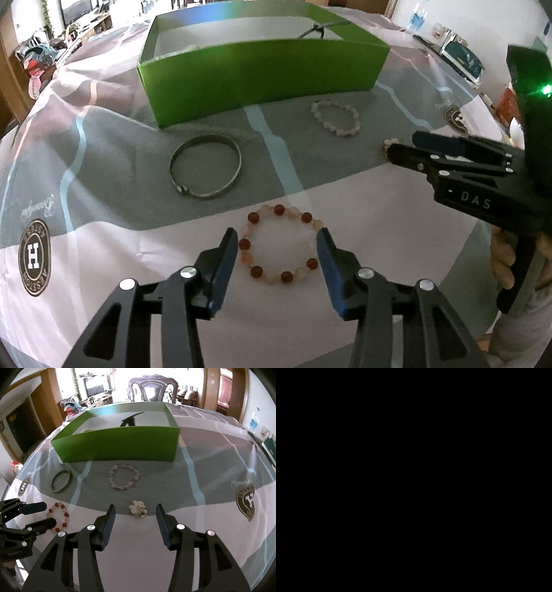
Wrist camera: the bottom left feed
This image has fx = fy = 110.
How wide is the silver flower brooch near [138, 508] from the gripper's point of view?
around 2.6 centimeters
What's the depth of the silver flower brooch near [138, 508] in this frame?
around 14.7 centimeters
